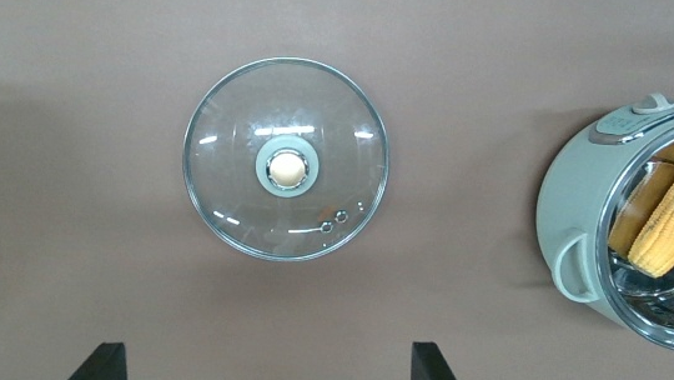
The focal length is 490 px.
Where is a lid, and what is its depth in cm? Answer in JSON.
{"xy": [285, 159], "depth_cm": 53.0}
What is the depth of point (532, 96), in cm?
56.4
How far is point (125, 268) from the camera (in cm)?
58.0
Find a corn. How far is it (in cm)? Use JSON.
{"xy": [665, 221], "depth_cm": 49.4}
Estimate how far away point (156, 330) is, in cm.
59.1
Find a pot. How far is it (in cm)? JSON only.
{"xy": [578, 228], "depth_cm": 48.0}
